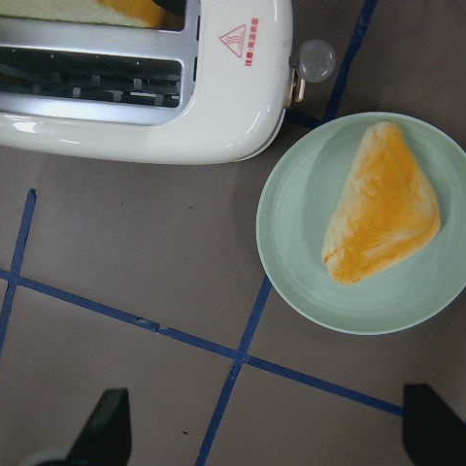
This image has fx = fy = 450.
Which way is the toaster at (x=112, y=87), left or right of the gripper jaws? Tell me briefly.

left

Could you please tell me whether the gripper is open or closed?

It is open.

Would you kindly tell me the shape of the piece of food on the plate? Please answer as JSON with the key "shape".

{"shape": "triangular"}

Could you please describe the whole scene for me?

A white toaster with a metallic top sits at the upper left, with something bread-like in one of its slots. To the right, a pale green plate holds a yellow-orange and white piece of food that looks like bread. The brownish-grey surface beneath is marked with crossing blue lines, and two dark gripper fingers show at the bottom edge.

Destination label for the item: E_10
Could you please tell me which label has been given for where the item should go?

E_10

